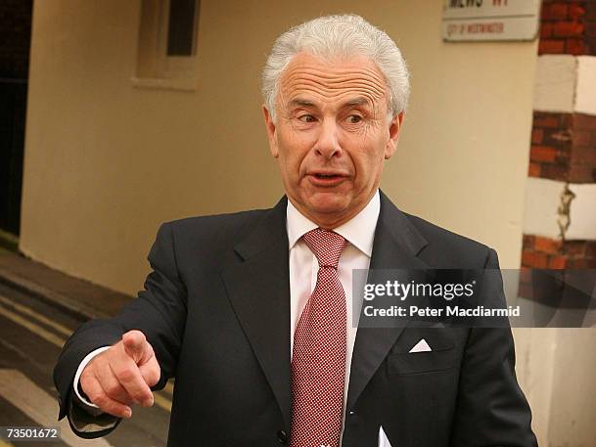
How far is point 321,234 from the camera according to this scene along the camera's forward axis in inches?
95.6

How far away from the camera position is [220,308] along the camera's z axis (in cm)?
240

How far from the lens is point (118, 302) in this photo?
10.4m

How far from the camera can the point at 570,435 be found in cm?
608

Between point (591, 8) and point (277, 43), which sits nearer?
point (277, 43)

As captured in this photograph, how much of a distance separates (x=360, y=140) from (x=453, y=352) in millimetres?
489

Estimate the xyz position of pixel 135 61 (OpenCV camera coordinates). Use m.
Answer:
(-1.57, -1.57, 10.64)

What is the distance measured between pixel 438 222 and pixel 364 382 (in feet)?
15.0

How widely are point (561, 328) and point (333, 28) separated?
164 inches

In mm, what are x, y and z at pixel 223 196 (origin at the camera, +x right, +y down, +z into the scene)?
(-629, -232, 9336)

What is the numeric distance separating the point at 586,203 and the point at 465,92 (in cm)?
106

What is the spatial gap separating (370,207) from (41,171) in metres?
10.9

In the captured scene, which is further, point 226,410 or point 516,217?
point 516,217

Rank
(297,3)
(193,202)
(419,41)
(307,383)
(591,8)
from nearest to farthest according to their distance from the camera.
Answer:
1. (307,383)
2. (591,8)
3. (419,41)
4. (297,3)
5. (193,202)

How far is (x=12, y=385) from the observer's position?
24.9ft

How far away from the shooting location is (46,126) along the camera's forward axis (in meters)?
12.7

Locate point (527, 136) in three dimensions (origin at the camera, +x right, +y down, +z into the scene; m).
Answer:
(1.27, -0.48, 6.11)

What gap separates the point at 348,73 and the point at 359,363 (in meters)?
0.61

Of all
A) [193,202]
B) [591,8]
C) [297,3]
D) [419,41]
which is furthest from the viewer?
[193,202]

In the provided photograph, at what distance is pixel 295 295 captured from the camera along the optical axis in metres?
2.42

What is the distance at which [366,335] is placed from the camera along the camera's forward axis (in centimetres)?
230

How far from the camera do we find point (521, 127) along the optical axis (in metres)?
6.14

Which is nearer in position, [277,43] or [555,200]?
[277,43]
